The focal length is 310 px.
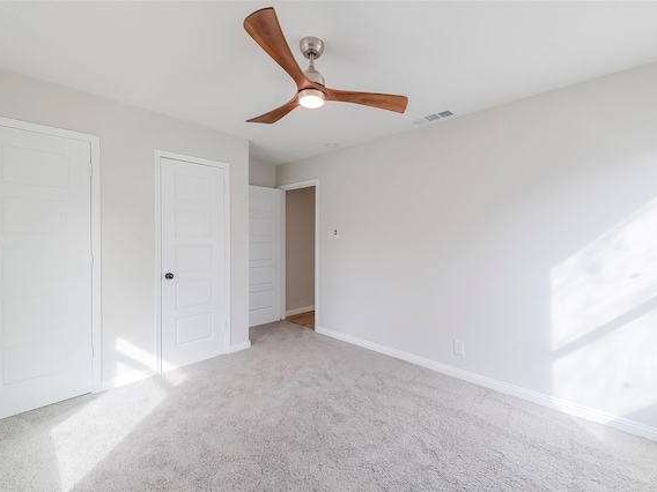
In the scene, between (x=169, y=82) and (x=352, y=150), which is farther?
(x=352, y=150)

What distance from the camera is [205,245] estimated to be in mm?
3393

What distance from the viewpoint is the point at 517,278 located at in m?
2.61

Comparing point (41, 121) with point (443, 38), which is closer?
point (443, 38)

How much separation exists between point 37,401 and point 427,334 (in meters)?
3.39

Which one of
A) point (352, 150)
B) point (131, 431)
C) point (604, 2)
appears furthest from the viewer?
point (352, 150)

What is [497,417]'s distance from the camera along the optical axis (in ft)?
7.56

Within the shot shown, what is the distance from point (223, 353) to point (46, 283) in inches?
68.7

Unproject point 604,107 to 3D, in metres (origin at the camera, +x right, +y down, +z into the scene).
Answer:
(2.02, -1.01, 2.20)

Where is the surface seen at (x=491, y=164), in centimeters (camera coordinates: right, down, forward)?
(146, -73, 274)

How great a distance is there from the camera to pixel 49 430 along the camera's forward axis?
7.18 feet

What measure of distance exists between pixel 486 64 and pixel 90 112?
315cm

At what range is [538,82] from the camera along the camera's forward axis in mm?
2298

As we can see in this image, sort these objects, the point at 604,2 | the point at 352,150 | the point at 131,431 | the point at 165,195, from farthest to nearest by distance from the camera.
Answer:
1. the point at 352,150
2. the point at 165,195
3. the point at 131,431
4. the point at 604,2

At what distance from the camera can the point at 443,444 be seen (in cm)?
202

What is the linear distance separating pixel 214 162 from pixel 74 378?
235cm

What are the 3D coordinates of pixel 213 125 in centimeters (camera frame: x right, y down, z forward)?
(-122, -128, 331)

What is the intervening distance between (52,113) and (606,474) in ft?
14.9

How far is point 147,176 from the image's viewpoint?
9.82ft

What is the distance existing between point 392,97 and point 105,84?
2.27 m

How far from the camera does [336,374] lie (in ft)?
9.93

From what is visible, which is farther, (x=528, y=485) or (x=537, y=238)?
(x=537, y=238)

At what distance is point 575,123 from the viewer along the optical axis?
2.31m
